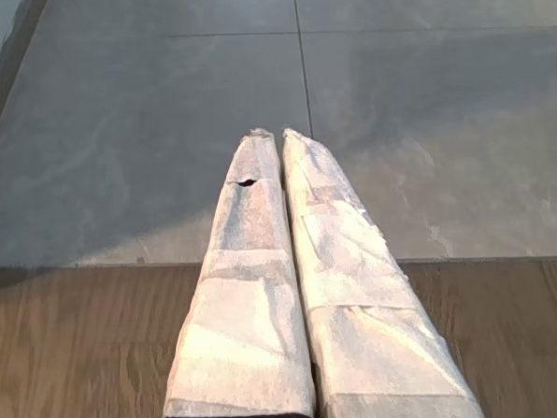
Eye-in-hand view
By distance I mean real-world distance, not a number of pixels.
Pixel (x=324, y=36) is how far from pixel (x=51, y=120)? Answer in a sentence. Pixel (x=324, y=36) lies at a distance from pixel (x=51, y=120) of about 23.3 in.
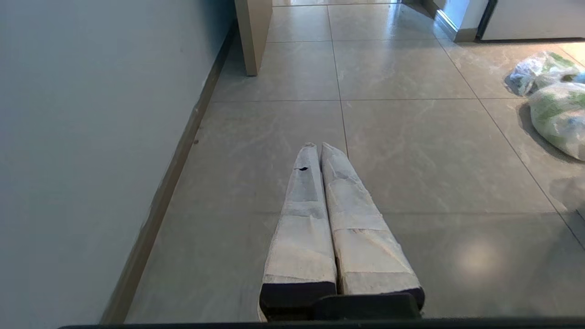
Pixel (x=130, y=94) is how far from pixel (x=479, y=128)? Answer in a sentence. Pixel (x=130, y=94) lies at a distance from pixel (x=479, y=128) of about 47.5 in.
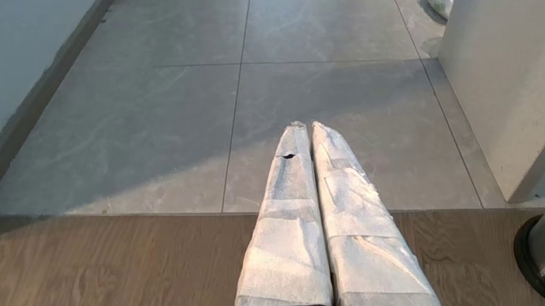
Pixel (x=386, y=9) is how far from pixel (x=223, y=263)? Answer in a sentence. Pixel (x=386, y=9) lies at a distance from pixel (x=223, y=263) of about 47.6 in.
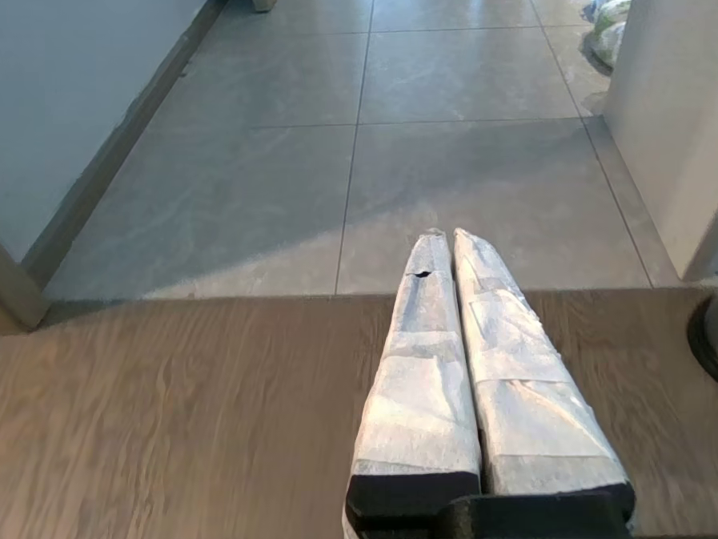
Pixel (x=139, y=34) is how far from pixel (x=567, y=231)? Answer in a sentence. Pixel (x=139, y=34) lies at a distance from pixel (x=567, y=231) of about 49.4 in.
